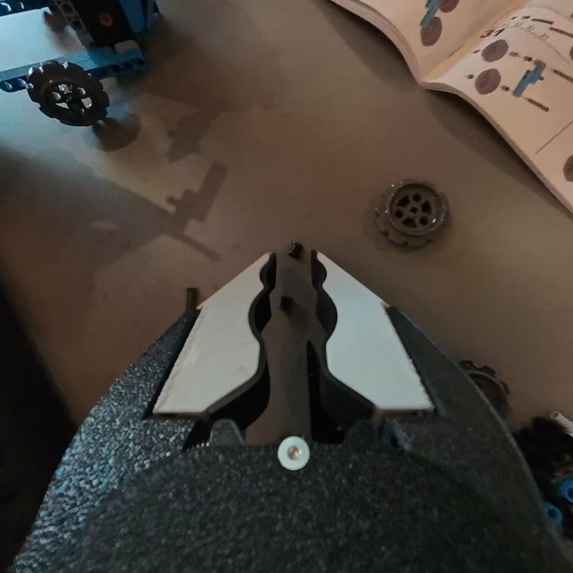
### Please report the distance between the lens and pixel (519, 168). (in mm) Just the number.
151

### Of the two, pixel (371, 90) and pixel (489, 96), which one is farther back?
pixel (371, 90)

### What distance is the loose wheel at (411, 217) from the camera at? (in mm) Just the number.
146

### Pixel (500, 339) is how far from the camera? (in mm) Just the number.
141

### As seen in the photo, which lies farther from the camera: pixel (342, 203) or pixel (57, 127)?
pixel (57, 127)

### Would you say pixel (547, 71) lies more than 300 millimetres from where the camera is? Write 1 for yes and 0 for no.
0

